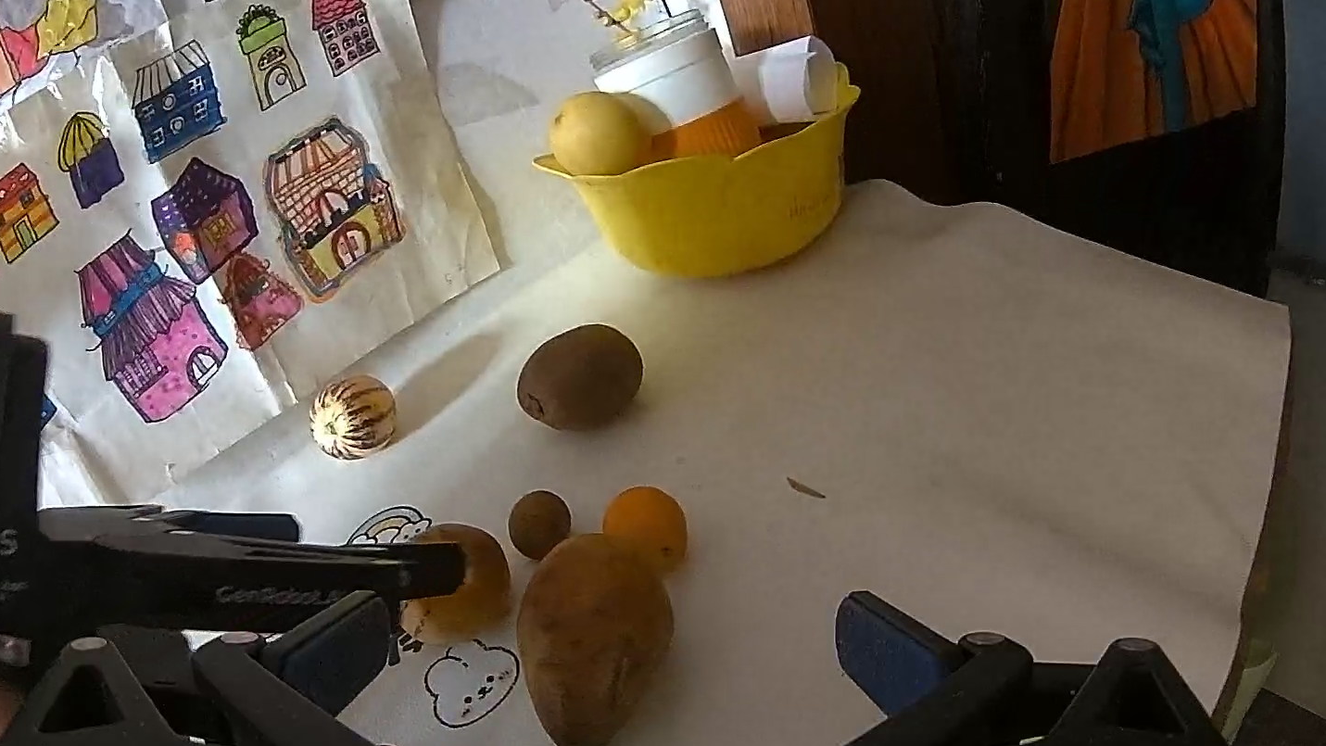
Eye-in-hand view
[request] Teleop here, how wide is the brown pear-shaped fruit so I can set the jaws?
A. 0.030 metres B. 0.049 metres
[reply] B
[request] How long does the brown pear-shaped fruit measure from end to end?
A. 0.133 metres B. 0.250 metres C. 0.071 metres D. 0.038 metres
[reply] C
[request] Can you tell how far the brown pear-shaped fruit is from the camera?
A. 0.385 metres B. 0.208 metres C. 0.713 metres
[reply] B
